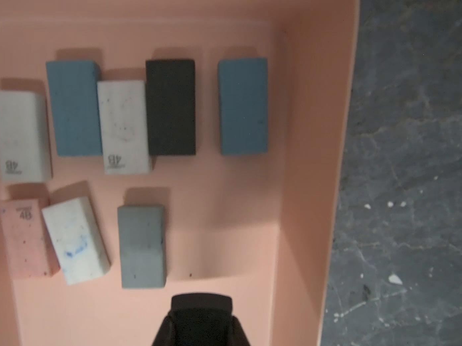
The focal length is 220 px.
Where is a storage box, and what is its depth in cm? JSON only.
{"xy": [103, 327], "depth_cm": 14.9}
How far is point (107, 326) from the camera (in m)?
0.149
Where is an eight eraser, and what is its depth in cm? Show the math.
Location: (75, 110)
Opposite edges: (51, 109), (98, 107)
Span in the image = √((98 - 51)² + (109 - 107)²) = 47 px
Real span ≈ 2.4 cm
Depth = focal length · real span / span in the image = 220 · 2.4 / 47 = 11.2 cm
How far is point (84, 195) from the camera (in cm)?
13.4
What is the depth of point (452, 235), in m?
0.141
